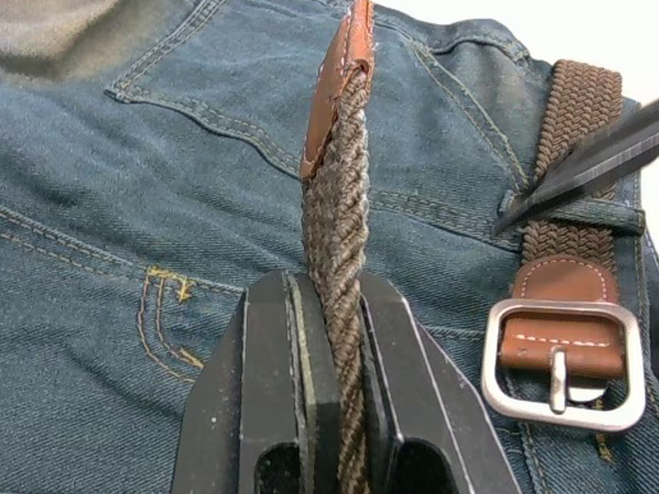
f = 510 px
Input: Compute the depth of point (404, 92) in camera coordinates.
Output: Approximately 279 millimetres
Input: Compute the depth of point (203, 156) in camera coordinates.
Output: Approximately 219 millimetres
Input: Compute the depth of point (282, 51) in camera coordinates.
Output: Approximately 281 millimetres
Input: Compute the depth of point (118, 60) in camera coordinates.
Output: Approximately 250 millimetres
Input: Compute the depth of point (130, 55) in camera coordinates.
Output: Approximately 254 millimetres
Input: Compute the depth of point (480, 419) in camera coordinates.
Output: Approximately 61 millimetres
